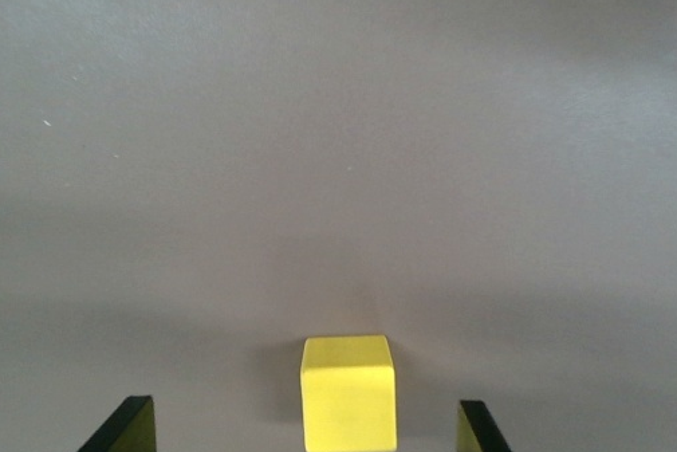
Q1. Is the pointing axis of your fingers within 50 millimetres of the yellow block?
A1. Yep

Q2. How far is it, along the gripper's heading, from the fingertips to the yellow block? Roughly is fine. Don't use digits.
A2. One hundred two millimetres

